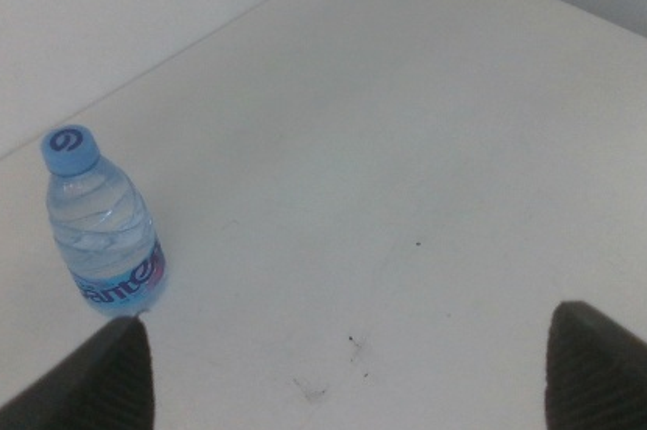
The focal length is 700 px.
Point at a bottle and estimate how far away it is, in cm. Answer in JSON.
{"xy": [97, 211], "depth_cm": 45.3}
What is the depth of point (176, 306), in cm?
54.6
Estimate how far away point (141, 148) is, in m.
0.655
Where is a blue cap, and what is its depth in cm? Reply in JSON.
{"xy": [69, 148], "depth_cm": 42.4}
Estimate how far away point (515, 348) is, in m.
0.514
